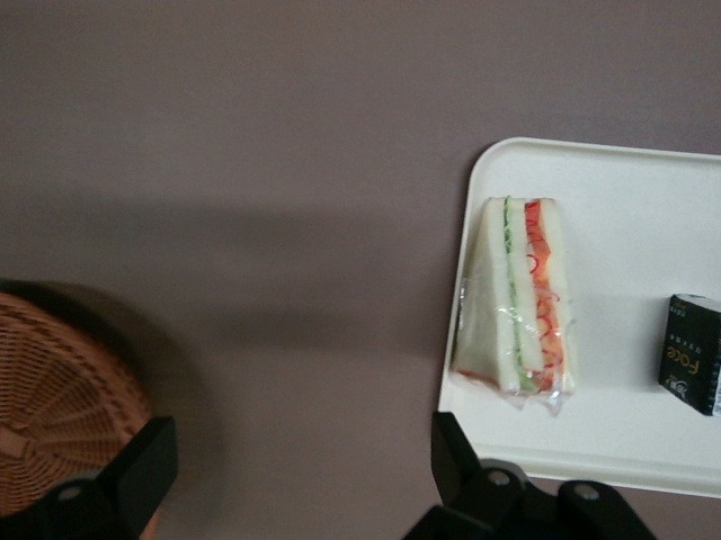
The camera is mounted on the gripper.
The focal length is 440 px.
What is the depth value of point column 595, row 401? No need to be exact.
About 36 cm from the camera.
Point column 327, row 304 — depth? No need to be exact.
35 cm, roughly.
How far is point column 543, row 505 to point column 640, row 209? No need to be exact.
That's roughly 30 cm.
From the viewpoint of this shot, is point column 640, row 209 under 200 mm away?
No.
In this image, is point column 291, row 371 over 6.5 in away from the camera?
Yes.
